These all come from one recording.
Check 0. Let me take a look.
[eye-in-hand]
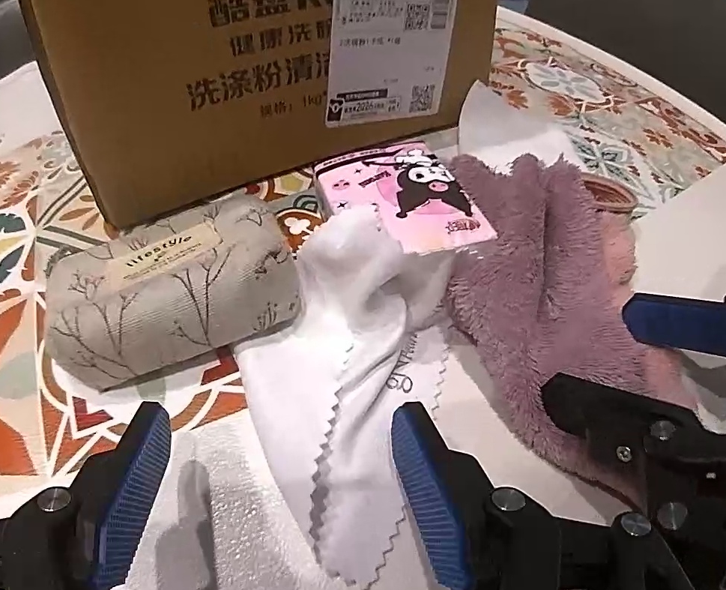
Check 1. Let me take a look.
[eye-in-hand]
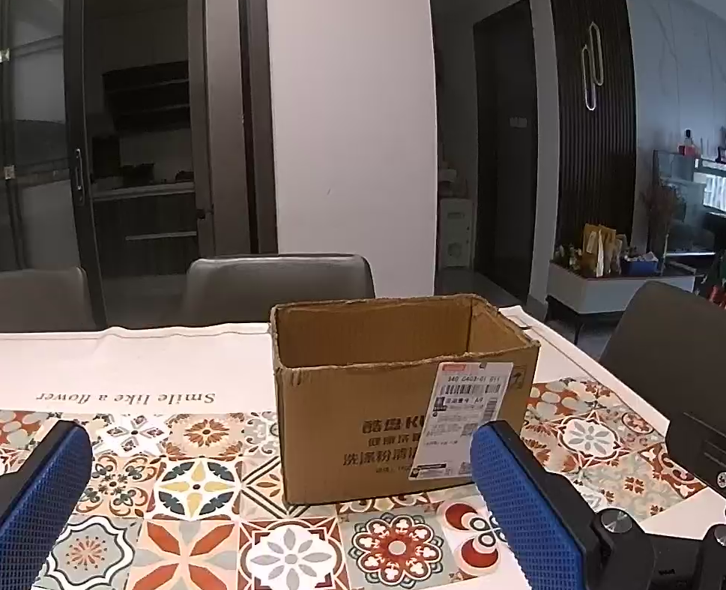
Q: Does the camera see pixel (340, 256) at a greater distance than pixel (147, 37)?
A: no
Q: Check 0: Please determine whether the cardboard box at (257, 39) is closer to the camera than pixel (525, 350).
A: no
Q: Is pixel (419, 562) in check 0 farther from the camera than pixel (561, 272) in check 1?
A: no
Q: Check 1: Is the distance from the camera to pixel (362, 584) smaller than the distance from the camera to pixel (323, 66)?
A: yes
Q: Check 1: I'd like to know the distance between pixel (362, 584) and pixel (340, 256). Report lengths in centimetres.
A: 65.4
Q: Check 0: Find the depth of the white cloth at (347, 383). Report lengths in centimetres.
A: 14.6
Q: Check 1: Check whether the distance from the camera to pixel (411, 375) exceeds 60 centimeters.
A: no
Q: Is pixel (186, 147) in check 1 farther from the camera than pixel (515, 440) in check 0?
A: yes
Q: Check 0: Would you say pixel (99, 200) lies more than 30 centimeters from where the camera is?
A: no
